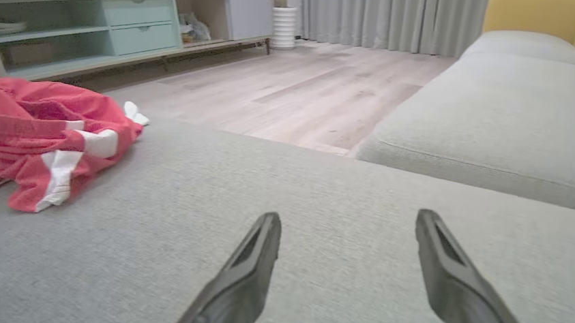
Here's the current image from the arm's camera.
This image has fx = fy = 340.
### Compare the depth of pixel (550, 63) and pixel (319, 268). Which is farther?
pixel (550, 63)

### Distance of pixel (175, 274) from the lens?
23.2 centimeters

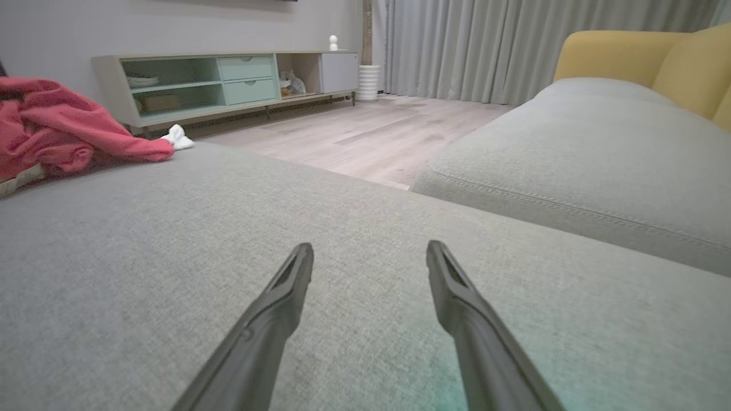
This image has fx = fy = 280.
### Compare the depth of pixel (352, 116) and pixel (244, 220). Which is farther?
pixel (352, 116)

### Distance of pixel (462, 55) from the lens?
304.2 centimeters

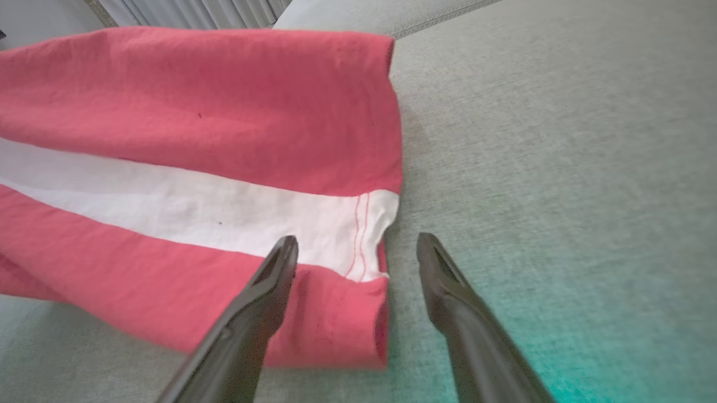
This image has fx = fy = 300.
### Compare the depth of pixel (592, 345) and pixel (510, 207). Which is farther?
pixel (510, 207)

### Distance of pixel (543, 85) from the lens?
15.7 centimeters

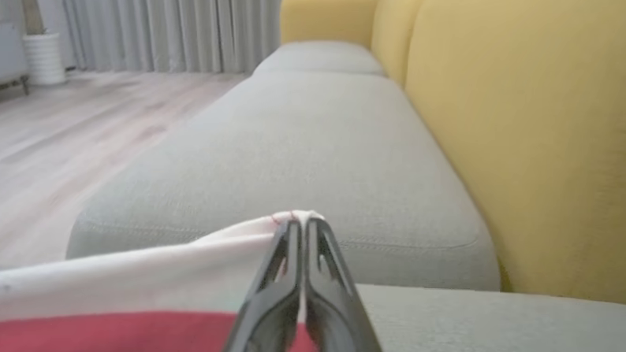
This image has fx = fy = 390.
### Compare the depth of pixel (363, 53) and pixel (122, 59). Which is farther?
pixel (122, 59)

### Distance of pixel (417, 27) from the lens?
130.1 centimeters

